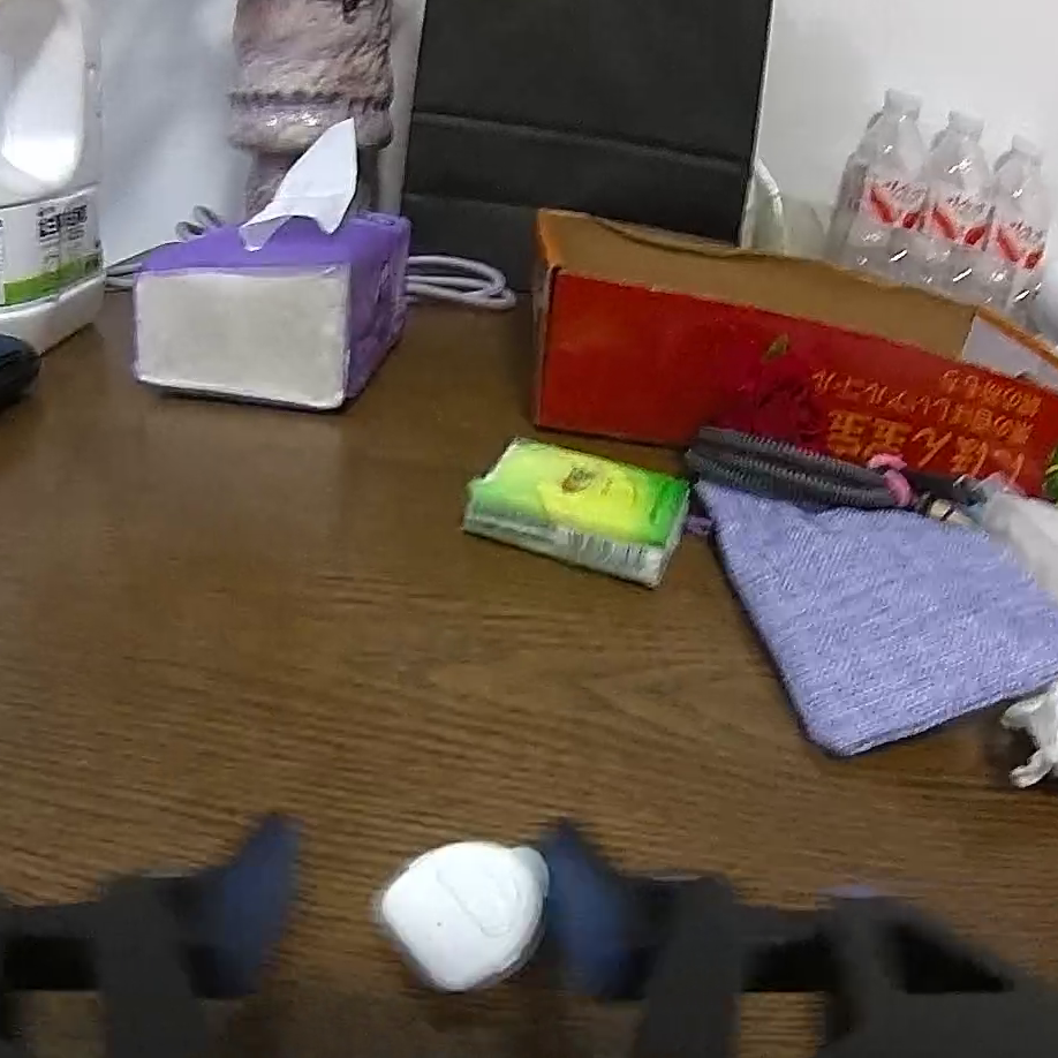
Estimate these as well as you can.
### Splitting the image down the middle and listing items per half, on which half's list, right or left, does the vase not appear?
right

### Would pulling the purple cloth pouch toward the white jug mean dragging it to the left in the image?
yes

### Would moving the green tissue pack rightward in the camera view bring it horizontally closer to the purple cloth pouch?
yes

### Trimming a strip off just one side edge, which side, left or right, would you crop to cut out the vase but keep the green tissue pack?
left

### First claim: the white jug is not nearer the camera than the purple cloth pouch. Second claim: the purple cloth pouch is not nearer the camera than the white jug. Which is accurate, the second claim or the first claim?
the first claim

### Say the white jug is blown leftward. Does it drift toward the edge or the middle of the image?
the edge

